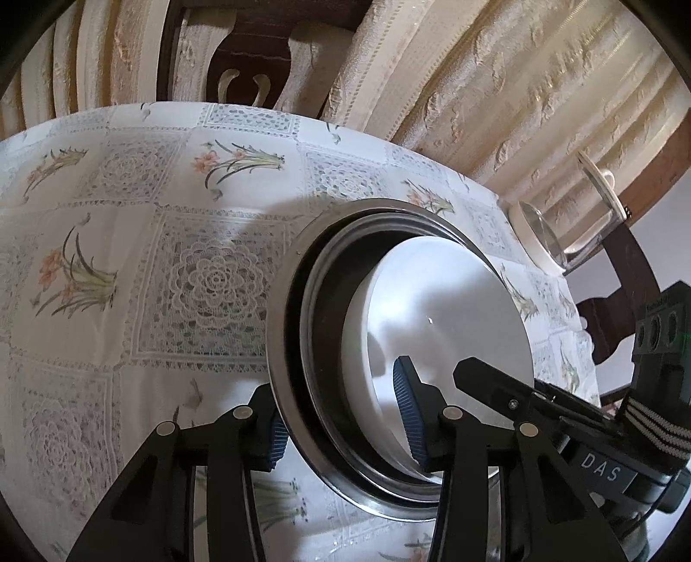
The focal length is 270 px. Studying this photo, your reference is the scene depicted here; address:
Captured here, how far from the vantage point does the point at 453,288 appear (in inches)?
5.73

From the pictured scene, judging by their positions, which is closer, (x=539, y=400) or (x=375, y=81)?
(x=539, y=400)

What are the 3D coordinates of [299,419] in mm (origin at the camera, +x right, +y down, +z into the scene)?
(-15, 40, 76)

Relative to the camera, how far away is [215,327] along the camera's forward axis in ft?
0.415

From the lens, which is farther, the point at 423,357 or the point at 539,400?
the point at 423,357

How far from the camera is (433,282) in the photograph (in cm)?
14.3

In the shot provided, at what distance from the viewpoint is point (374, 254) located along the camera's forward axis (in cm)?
12.9

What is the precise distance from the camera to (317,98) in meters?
0.458

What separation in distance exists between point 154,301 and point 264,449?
0.341 ft

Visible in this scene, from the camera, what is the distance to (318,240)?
110mm

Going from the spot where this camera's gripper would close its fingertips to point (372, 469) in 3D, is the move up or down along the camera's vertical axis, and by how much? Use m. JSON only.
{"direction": "down", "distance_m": 0.027}

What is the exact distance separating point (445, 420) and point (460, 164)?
0.722m

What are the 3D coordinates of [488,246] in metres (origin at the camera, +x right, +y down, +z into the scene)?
(0.172, -0.057, 0.285)

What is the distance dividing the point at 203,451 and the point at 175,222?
0.457 feet

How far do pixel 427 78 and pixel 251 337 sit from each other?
0.463 metres

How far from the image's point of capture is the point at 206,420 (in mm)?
103

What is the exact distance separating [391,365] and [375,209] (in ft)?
0.278

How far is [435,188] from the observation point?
29.2 centimetres

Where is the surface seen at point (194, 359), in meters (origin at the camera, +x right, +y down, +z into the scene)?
(-0.075, 0.033, 0.114)

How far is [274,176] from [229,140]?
0.208 ft

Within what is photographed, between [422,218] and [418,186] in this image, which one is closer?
[422,218]

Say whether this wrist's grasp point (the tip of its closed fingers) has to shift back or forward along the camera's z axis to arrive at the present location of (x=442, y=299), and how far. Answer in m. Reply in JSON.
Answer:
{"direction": "forward", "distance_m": 0.020}

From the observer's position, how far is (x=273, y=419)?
0.076 meters

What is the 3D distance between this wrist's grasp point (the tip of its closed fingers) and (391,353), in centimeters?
3.0

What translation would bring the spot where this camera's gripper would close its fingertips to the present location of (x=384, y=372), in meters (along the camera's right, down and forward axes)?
(0.021, 0.008, 0.009)

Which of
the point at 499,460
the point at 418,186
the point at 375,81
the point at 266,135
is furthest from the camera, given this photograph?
the point at 375,81

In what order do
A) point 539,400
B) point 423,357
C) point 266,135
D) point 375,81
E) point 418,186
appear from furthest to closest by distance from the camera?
point 375,81
point 418,186
point 266,135
point 423,357
point 539,400
